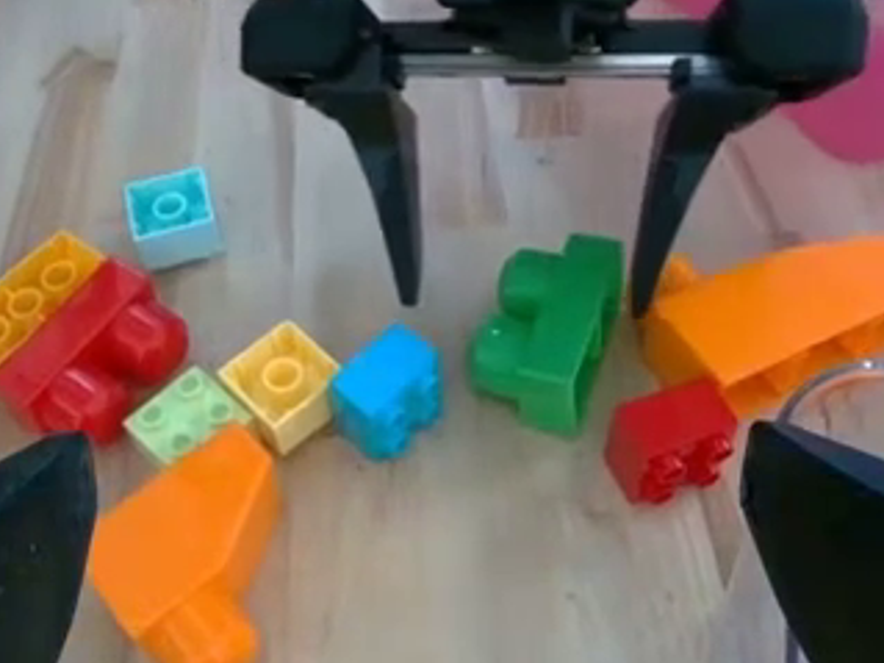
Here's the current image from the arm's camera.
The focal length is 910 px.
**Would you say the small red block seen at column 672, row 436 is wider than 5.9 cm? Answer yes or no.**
No

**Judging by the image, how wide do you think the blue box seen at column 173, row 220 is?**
Close to 3.2 cm.

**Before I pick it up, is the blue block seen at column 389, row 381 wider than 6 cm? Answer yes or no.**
No

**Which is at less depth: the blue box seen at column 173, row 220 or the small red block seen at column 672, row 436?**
Going with the small red block.

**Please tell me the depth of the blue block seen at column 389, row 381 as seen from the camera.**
That's 28.7 cm.

